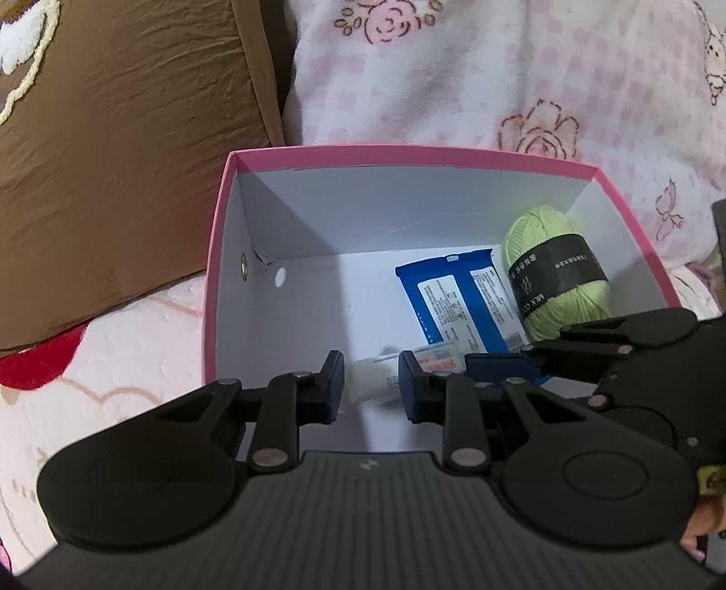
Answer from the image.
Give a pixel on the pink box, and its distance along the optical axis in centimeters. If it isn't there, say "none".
(409, 152), 19.6 cm

